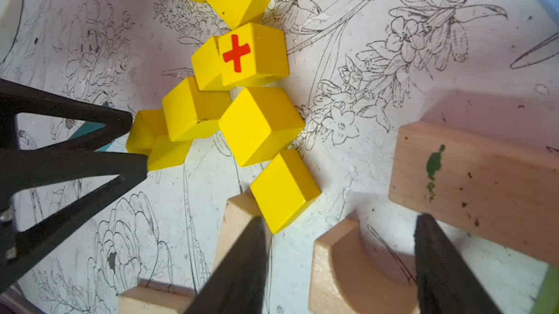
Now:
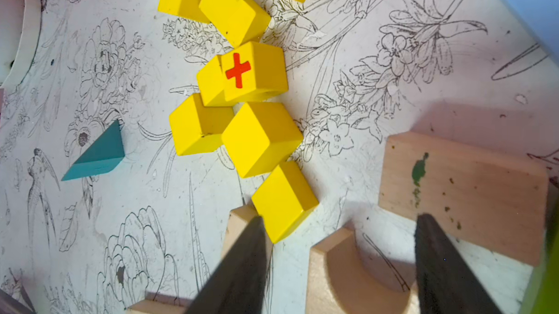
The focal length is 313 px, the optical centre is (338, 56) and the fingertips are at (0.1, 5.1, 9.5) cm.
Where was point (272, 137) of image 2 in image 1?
[273, 124]
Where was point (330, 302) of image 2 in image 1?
[335, 297]
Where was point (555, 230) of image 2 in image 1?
out of view
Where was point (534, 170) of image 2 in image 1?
out of view
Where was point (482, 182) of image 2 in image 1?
[504, 177]
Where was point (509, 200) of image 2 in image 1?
[533, 197]
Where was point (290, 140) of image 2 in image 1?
[291, 127]
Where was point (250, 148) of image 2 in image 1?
[250, 135]
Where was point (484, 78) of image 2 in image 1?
[502, 67]
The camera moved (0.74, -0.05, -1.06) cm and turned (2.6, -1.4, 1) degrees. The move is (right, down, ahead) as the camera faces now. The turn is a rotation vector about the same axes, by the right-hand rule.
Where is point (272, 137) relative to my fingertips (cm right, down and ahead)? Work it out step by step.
Match in image 1: (273, 124)
Lens distortion: small
Corrected for the turn = (273, 124) rotated by (-2.6, 1.4, -1) degrees = (282, 140)
Shift in x = 282 - 272 = 10 px
Pixels from centre = 282 - 338 = -56 px
Depth = (focal length * move right - pixels from centre * move ahead) / shift = (313 * 0.74 - (-56) * (-1.06)) / 10 = (231.62 - 59.36) / 10 = 172.26 / 10 = 17.2 cm
Right of the camera ~ -3.7 cm
Down from the camera ~ 4.2 cm
Offset = (right, down, depth) - fingertips = (-3.7, 4.2, 17.2) - (0.1, 5.1, 9.5) = (-3.8, -0.9, 7.7) cm
Between the fingers? no
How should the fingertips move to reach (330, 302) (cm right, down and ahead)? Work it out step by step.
Match in image 1: (335, 297)
Lens distortion: small
Corrected for the turn = (335, 297) rotated by (-2.6, 1.4, -1) degrees = (347, 320)
Shift in y = 320 - 302 = 18 px
Pixels from centre = 320 - 56 = 264 px
Depth = (focal length * move down - pixels from centre * move ahead) / shift = (313 * (-0.05) - 264 * (-1.06)) / 18 = (-15.65 - (-279.84)) / 18 = 264.19 / 18 = 14.7 cm
Right of the camera ~ -0.4 cm
Down from the camera ~ 10.8 cm
Offset = (right, down, depth) - fingertips = (-0.4, 10.8, 14.7) - (0.1, 5.1, 9.5) = (-0.5, 5.7, 5.2) cm
Between the fingers? no
